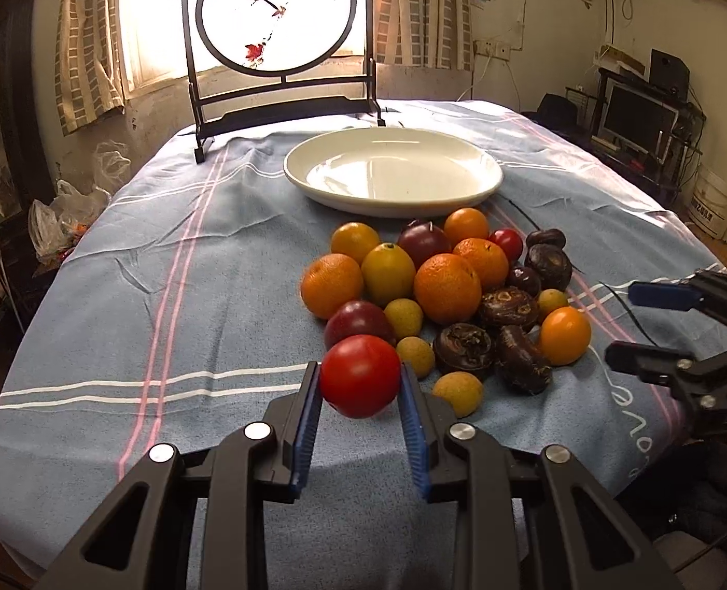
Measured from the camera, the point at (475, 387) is 14.5 cm away.
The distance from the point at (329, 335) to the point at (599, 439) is 15.6 cm.
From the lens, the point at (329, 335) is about 16.7 cm away.
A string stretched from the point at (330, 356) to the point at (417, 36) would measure 123.7 cm.
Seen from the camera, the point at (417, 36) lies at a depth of 86.2 cm.
